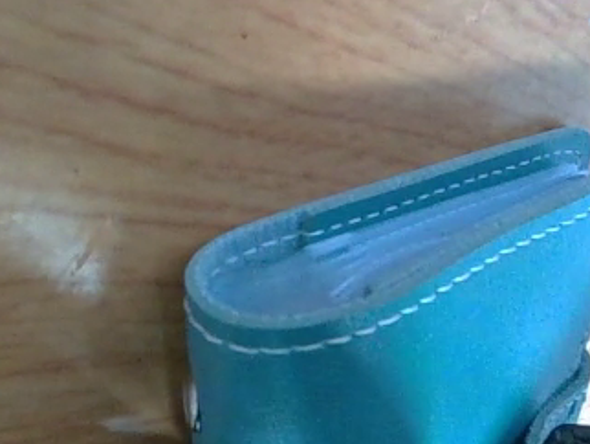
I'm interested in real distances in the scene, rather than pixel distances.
<question>Could you work out the distance between pixel (284, 26) and pixel (143, 215)? Reply in plain English.</question>
<answer>roughly 0.024 m</answer>
<question>Find the real distance, not the image one, between pixel (136, 105) and pixel (316, 65). Reply in plain English.</question>
<answer>I'd say 0.021 m.</answer>
<question>How far back from the lens is pixel (284, 26)? Reply in plain English.</question>
<answer>0.073 m or so.</answer>
<question>how far between pixel (65, 200) and pixel (200, 259)
Reply in plain English.</question>
<answer>About 0.015 m.</answer>
<question>Less than 0.04 m between the lens and pixel (200, 259)? (Y/N)</question>
<answer>N</answer>
<question>Find the distance between pixel (143, 215) and the camera. Reply in plain English.</question>
<answer>It's roughly 0.071 m from the lens.</answer>
<question>does the camera sit more than 0.12 m from pixel (136, 105)
(Y/N)</question>
<answer>N</answer>
